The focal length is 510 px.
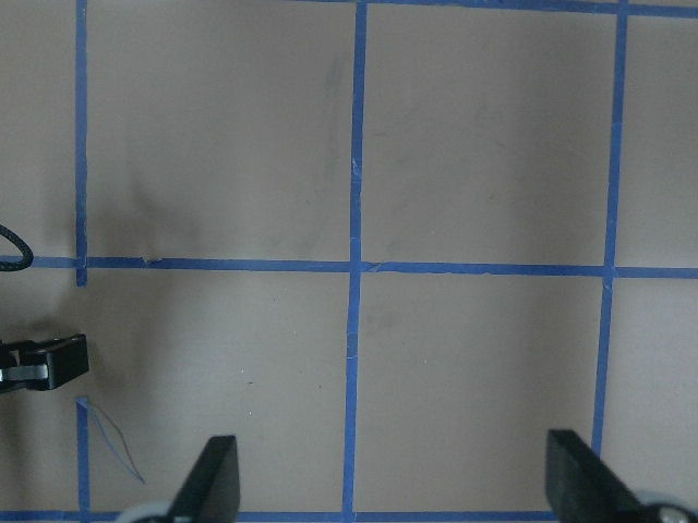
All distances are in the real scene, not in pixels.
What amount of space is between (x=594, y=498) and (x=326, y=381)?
0.37m

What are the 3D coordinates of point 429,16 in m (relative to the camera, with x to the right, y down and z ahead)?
(0.069, -0.217, 0.448)

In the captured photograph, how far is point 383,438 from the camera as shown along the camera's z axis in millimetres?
480

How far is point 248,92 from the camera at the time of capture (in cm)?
44.7

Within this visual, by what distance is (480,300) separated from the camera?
47.3 centimetres

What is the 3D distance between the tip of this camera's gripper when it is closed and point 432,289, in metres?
0.32

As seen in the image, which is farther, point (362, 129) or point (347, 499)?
point (347, 499)

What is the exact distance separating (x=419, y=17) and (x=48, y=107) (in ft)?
1.10

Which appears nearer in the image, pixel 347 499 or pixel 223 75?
pixel 223 75

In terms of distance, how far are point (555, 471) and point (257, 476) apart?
396 mm

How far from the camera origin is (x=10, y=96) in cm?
43.8

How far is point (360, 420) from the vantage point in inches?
18.81

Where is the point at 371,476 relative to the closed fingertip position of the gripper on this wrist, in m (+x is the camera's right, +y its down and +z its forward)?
(0.007, 0.147, 0.323)

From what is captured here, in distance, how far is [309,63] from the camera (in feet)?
1.47

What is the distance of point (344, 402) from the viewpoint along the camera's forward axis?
1.560 ft

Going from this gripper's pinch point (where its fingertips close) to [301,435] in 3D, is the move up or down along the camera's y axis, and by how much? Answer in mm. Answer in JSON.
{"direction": "down", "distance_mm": 106}

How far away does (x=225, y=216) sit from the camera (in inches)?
17.95

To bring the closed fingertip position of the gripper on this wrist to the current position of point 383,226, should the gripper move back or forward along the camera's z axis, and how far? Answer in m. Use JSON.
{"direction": "forward", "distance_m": 0.303}

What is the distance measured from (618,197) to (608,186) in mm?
15

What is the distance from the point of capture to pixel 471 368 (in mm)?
478

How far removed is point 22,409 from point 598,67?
61.1 cm

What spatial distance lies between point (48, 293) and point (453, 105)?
401 mm

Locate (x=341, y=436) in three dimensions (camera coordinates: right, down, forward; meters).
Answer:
(-0.009, 0.165, 0.478)

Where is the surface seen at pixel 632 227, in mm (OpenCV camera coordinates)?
(262, -32, 473)
